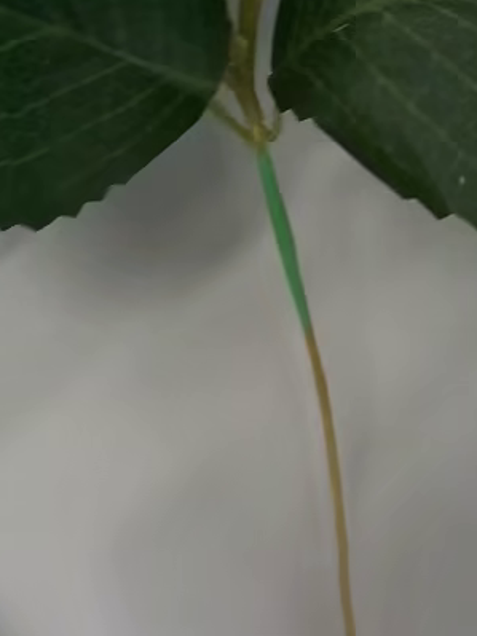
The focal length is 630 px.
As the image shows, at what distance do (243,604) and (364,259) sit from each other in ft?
0.364

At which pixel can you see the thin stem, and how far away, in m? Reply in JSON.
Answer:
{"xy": [308, 340], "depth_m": 0.195}

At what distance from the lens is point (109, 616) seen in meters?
0.194

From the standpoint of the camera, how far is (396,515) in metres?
0.201

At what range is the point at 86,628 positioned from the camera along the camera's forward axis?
19.3 cm

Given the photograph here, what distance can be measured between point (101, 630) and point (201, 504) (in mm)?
46

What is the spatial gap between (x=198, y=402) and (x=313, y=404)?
0.115ft

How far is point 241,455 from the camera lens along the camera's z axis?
195 mm

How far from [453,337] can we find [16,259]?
0.137 metres

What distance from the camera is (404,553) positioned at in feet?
0.663

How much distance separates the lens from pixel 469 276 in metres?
0.200

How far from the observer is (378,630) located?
203mm

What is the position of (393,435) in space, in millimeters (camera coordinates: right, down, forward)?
(48, 36, 200)

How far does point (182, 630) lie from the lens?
196mm

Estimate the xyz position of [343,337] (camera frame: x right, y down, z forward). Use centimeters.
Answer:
(3.2, 0.5, 19.6)
